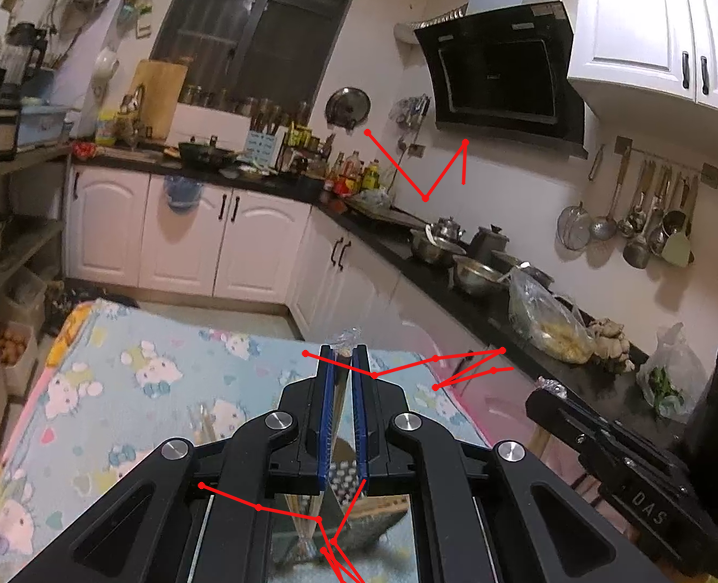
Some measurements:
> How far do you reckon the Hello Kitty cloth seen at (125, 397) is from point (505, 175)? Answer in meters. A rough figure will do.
About 1.5 m.
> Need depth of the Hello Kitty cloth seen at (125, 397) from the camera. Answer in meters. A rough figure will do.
Looks like 0.4 m.
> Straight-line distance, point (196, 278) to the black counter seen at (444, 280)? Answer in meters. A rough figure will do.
It's about 1.2 m.
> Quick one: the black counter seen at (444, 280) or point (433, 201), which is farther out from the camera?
Point (433, 201), I'd say.
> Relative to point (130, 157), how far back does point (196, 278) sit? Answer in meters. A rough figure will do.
Close to 0.4 m.
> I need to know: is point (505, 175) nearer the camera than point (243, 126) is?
yes
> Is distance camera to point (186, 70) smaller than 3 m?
yes
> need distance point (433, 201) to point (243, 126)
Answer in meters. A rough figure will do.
Around 1.2 m.
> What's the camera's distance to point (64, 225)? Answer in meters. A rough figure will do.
Roughly 1.0 m.
